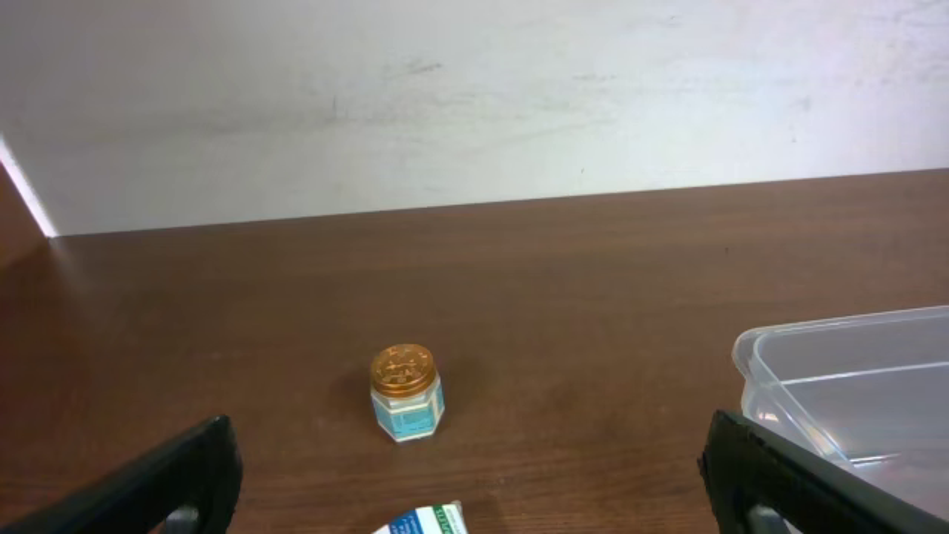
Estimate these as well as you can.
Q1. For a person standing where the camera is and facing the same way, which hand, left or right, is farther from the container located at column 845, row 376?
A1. left

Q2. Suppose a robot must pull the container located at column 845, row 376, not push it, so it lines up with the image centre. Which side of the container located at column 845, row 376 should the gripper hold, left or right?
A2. left

